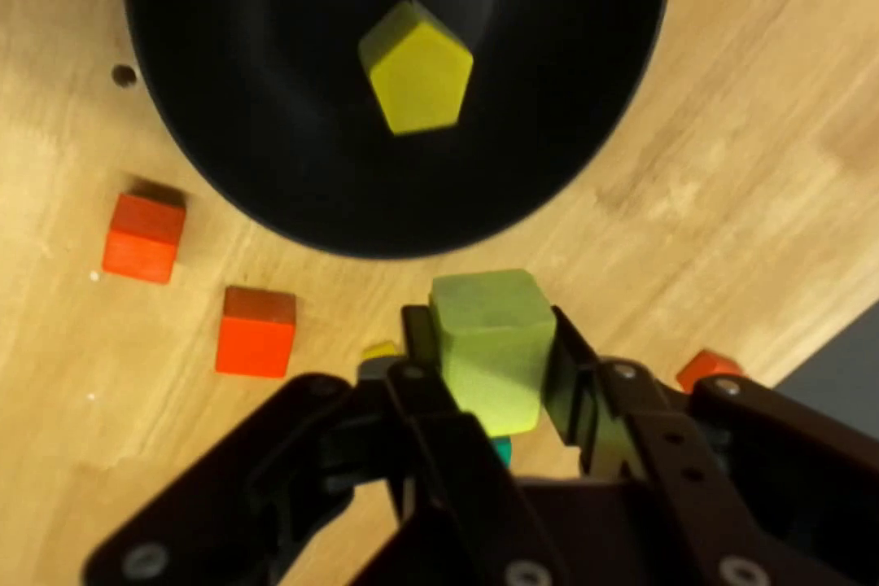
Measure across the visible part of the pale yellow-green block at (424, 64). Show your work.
Physical size ~ 3.4 cm
Opposite edges: (373, 87), (465, 47)
Apparent size = sqrt((465 - 373)**2 + (87 - 47)**2) = 100 px
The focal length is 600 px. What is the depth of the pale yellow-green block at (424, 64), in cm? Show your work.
Distance = focal length * physical size / apparent size = 600 * 3.4 / 100 = 20.4 cm
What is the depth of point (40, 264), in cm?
29.2
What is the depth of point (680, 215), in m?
0.328
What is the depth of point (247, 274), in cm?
31.2
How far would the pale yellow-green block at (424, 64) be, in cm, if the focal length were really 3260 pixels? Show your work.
Distance = focal length * physical size / apparent size = 3260 * 3.4 / 100 = 110.8 cm
